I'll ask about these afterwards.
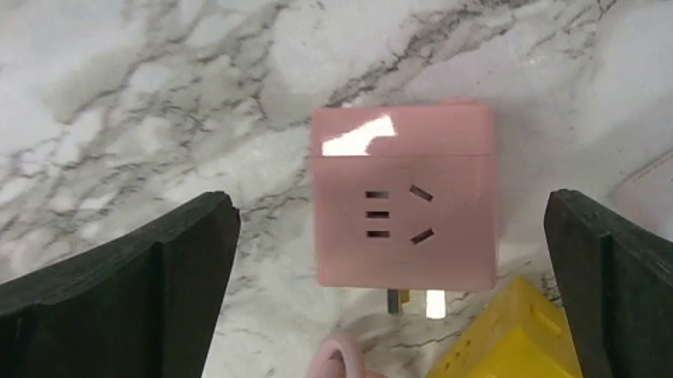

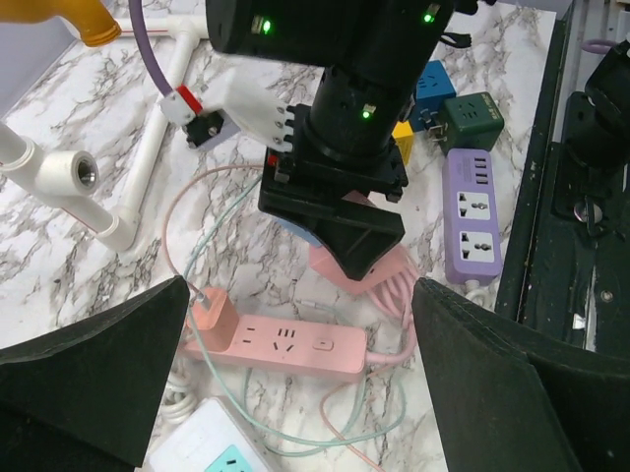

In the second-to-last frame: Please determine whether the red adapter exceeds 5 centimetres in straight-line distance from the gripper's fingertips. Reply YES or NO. NO.
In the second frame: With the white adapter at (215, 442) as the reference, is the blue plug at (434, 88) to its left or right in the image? Right.
